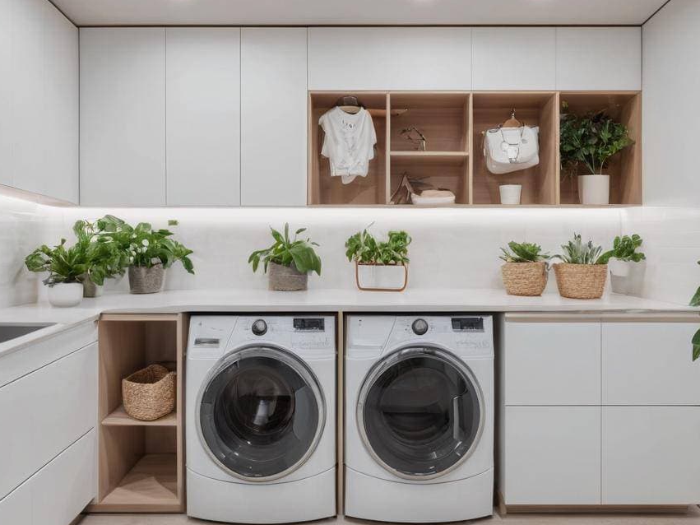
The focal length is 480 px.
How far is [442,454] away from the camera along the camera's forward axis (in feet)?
6.90

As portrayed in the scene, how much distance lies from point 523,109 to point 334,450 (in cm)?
215

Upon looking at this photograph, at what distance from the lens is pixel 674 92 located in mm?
2316

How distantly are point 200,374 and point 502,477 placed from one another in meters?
1.42

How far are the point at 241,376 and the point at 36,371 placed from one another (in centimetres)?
76

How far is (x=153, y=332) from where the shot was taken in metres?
2.79

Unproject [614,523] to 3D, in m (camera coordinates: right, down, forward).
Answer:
(1.16, 1.14, 2.15)

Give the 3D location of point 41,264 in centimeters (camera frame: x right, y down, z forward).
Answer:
(-148, 1, 231)

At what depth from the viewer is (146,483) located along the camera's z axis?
7.66 feet

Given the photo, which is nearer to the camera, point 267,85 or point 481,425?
point 481,425

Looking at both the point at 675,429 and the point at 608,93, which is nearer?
the point at 675,429

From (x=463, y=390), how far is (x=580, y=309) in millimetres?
628

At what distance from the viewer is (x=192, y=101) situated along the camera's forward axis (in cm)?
256

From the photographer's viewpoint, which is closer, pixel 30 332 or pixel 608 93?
pixel 30 332

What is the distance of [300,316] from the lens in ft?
7.09

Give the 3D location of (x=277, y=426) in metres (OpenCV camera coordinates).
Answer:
(-0.31, 0.71, 2.10)

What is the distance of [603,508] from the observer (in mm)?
2217

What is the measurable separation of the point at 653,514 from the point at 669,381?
62 centimetres

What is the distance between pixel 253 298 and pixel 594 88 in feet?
6.84

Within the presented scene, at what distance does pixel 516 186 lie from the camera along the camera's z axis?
262cm

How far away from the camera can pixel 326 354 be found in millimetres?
2095
